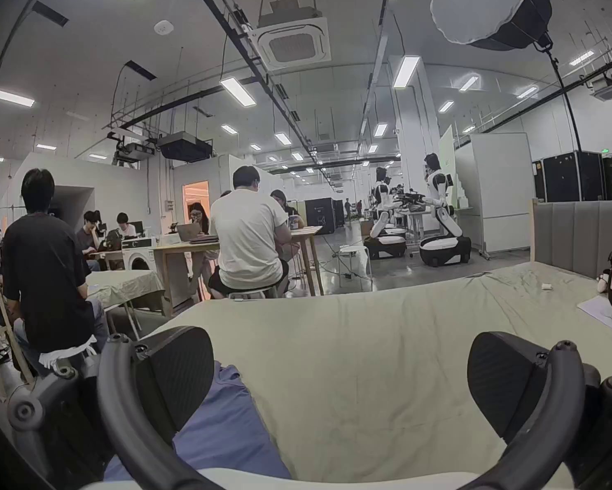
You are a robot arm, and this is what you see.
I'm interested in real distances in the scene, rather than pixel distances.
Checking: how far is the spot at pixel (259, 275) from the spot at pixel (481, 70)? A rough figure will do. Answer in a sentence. They're about 866 centimeters apart.
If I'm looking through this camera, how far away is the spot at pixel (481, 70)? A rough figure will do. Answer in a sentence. It's about 453 centimeters away.
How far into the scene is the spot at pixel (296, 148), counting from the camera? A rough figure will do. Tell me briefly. 843 centimeters or so.
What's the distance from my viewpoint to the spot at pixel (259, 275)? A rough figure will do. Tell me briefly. 154 centimeters from the camera.
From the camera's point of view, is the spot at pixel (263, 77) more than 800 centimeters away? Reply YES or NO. NO.
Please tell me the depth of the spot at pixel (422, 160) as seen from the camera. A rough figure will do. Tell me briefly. Maybe 527 centimeters.
